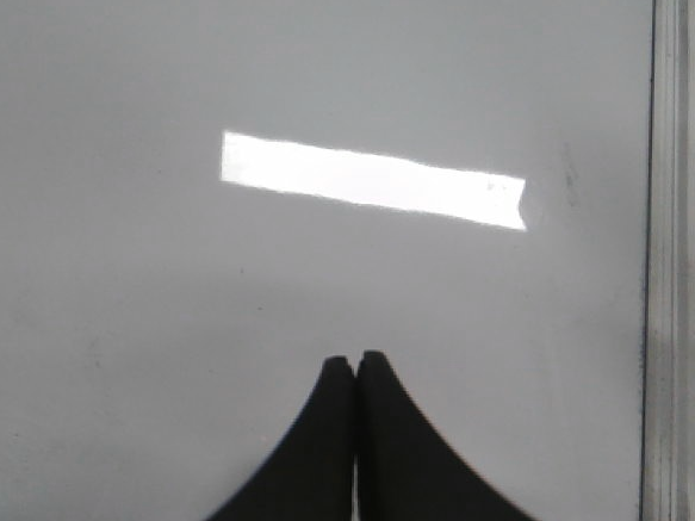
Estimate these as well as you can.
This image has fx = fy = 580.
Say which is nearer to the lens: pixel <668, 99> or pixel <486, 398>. pixel <486, 398>
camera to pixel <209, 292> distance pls 185 millimeters
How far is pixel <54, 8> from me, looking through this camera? 197 millimeters
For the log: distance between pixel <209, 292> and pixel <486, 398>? 94 millimeters
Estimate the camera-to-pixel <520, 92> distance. 220 millimeters
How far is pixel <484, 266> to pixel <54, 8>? 169 millimeters
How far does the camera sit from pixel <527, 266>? 199 millimeters
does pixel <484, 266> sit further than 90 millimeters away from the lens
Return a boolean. true
